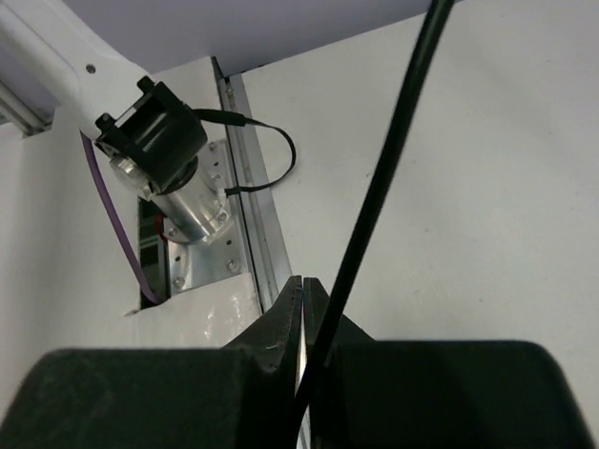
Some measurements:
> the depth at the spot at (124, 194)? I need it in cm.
I'd say 48.7 centimeters.
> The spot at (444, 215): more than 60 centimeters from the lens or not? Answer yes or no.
No.
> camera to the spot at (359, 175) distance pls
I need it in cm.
43.3 centimeters.
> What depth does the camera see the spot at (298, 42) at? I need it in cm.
The depth is 60.6 centimeters.
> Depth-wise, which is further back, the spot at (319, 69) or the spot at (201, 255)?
The spot at (319, 69), by depth.
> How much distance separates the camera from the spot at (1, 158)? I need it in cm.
Maybe 57.7 centimeters.
